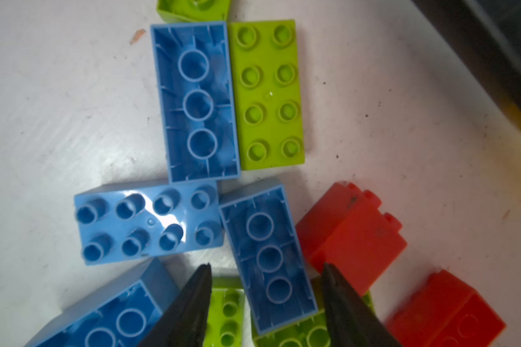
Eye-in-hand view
(1) Okay so which is closer to the fingers, the blue lego seen at (255,212) or the green brick seen at (261,41)? Answer in a sentence.
Solution: I'd say the blue lego.
